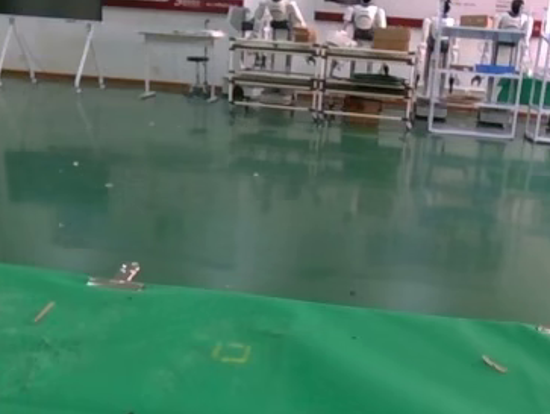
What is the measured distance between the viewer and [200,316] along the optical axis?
69.0 centimetres

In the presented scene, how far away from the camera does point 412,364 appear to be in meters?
0.59

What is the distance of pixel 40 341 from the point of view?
24.41 inches

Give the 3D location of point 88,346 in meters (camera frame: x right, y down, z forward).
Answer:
(-0.188, 0.142, 0.615)

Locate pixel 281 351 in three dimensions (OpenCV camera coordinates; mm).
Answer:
(7, 149, 613)

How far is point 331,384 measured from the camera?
1.812ft

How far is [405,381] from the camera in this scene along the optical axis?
0.56 m

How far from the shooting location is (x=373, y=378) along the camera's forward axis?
22.10 inches

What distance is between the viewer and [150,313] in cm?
69.3

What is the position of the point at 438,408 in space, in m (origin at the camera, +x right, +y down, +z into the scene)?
(0.147, 0.181, 0.516)

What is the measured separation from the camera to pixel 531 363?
0.59 m

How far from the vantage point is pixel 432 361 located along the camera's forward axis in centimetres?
59.7
